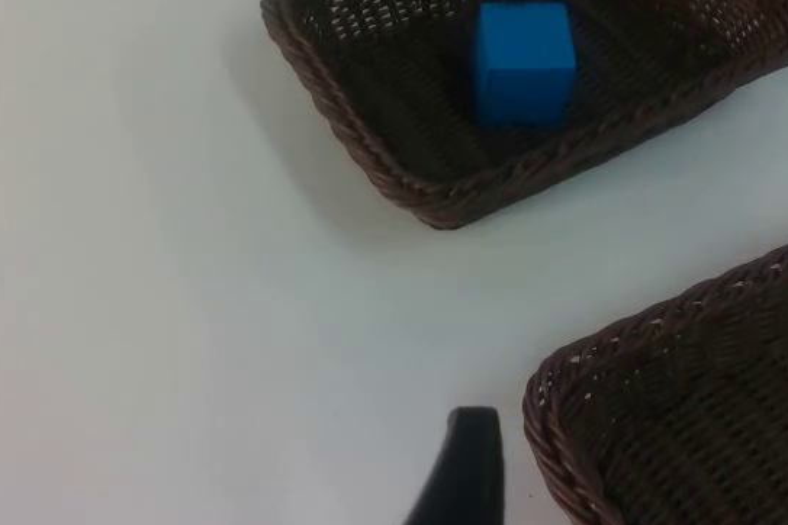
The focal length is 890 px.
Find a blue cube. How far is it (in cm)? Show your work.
Pixel: (526, 55)
Edges: (526, 3), (526, 123)
Apparent size = 123 − 3 = 120 px
Physical size ≈ 6.9 cm
Distance = focal length × physical size ÷ apparent size = 890 × 6.9 ÷ 120 = 51.2 cm
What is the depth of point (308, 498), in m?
0.418
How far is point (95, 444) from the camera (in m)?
0.427
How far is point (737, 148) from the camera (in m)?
0.555
